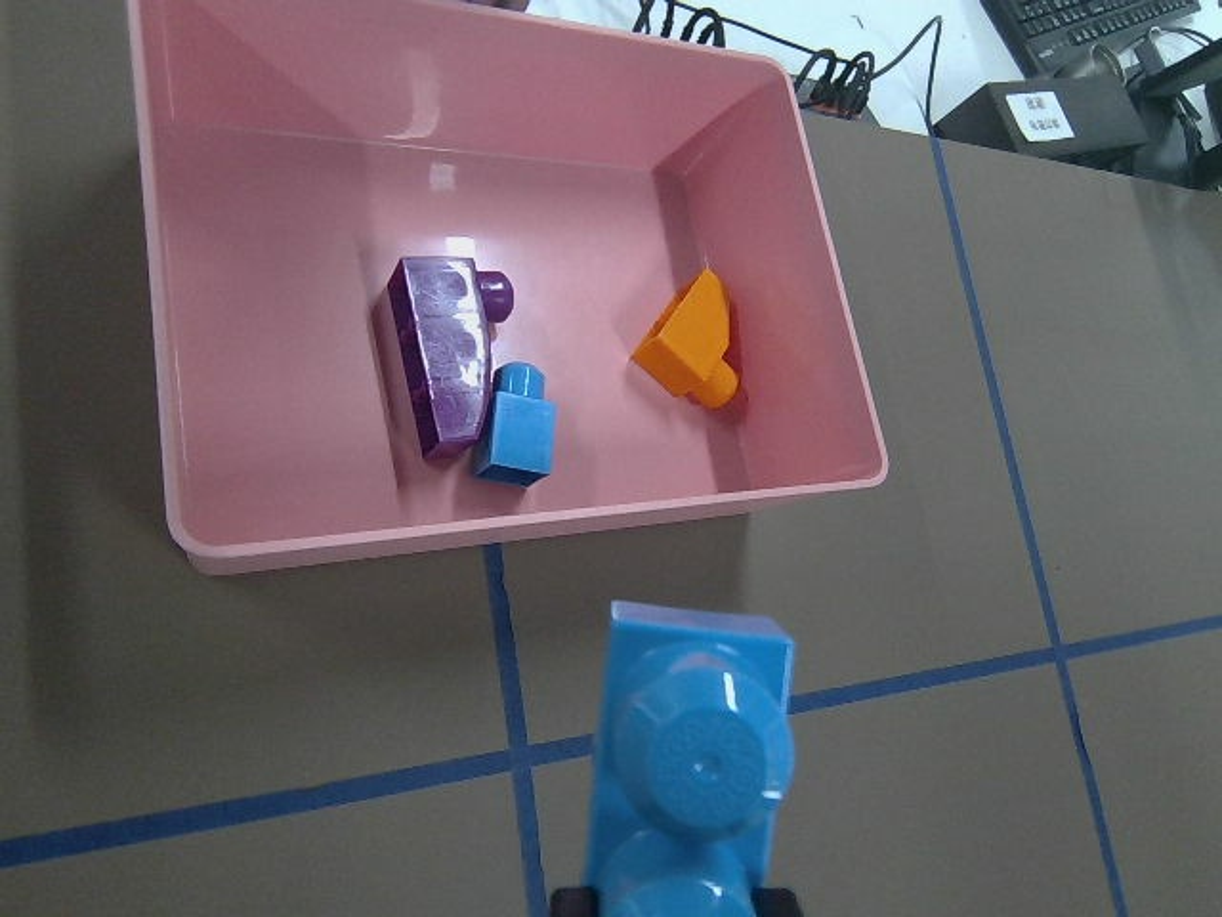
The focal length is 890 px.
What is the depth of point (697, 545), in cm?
50.0
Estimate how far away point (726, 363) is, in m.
0.537
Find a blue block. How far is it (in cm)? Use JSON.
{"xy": [694, 744], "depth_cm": 14.0}
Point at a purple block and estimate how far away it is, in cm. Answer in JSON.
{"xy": [447, 300], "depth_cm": 43.4}
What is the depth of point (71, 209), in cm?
39.7
